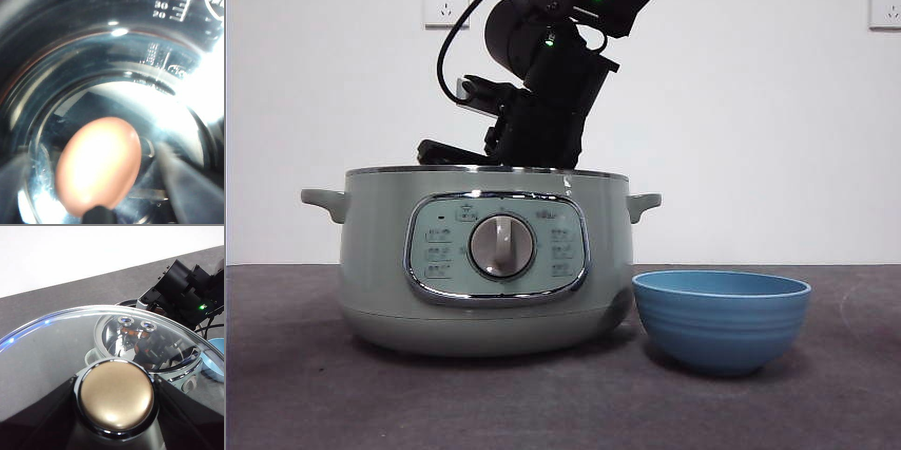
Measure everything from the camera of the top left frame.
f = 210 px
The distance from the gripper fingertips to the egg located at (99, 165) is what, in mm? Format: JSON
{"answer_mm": 34}

